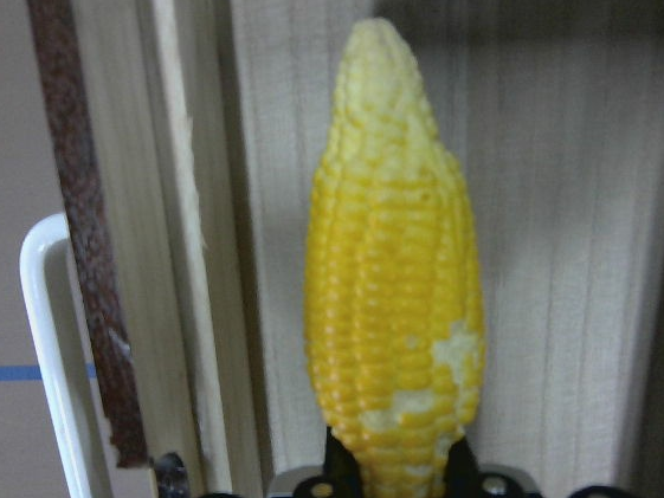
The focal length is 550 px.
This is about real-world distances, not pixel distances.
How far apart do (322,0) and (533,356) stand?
5.39 inches

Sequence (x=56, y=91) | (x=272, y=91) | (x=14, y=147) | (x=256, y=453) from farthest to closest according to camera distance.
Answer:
(x=14, y=147)
(x=256, y=453)
(x=272, y=91)
(x=56, y=91)

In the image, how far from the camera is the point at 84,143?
0.109 metres

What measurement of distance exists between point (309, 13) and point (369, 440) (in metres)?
0.118

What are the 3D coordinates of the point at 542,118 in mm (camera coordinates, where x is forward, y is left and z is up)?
(169, -66, 41)

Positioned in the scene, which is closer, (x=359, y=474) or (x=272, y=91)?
(x=359, y=474)

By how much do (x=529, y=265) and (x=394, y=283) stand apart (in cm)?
7.9

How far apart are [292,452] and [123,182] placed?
12.4 centimetres

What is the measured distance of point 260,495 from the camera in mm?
199

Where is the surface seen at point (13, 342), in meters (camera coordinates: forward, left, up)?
(0.328, 0.187, -0.055)

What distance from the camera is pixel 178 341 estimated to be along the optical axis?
0.146m

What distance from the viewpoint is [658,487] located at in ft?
0.669

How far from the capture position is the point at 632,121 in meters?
0.167

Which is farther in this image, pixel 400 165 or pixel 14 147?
pixel 14 147

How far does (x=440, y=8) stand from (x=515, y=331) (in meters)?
0.109

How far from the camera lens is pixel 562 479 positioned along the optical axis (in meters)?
0.206

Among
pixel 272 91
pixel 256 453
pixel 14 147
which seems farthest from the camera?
pixel 14 147

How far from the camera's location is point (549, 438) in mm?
202

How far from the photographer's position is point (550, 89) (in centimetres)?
16.6

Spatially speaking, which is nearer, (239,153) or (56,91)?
(56,91)

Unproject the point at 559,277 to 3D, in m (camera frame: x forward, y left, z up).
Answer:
(0.184, -0.077, -0.010)

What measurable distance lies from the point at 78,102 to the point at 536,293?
14.9 centimetres

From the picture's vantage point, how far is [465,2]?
6.29 inches
